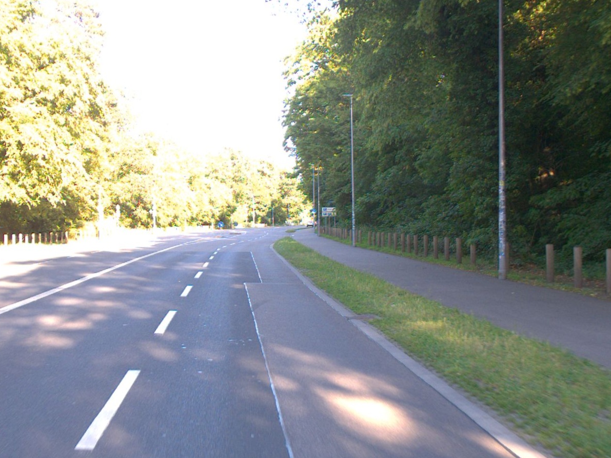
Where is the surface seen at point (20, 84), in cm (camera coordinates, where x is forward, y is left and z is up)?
(4817, 1699, 822)

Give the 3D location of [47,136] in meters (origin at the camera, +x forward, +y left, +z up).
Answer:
(47.67, 15.13, 5.20)

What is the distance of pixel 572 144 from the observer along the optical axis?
33275 millimetres

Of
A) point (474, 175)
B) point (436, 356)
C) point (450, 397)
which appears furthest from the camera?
point (474, 175)

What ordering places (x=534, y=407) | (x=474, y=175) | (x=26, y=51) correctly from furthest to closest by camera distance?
(x=26, y=51), (x=474, y=175), (x=534, y=407)

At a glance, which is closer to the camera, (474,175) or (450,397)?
(450,397)

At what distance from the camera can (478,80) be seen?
2467cm

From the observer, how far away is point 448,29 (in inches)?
940

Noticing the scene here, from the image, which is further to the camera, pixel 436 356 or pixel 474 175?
pixel 474 175

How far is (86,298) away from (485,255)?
17282 mm

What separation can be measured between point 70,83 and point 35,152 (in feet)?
17.3

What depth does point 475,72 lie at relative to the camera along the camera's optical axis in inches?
988

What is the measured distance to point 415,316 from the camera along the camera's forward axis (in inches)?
542

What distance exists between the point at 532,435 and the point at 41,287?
1535 centimetres

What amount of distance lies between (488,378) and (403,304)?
7.09 meters

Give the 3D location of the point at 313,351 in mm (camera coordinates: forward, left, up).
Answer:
(10269, -99, -1439)

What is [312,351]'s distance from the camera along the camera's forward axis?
33.9 ft

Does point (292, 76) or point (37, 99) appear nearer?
point (37, 99)

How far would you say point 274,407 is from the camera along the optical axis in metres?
7.05

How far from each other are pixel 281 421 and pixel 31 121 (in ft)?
147

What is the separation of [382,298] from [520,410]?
374 inches

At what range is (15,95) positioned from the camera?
4556 cm

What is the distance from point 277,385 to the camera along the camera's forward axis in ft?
26.3
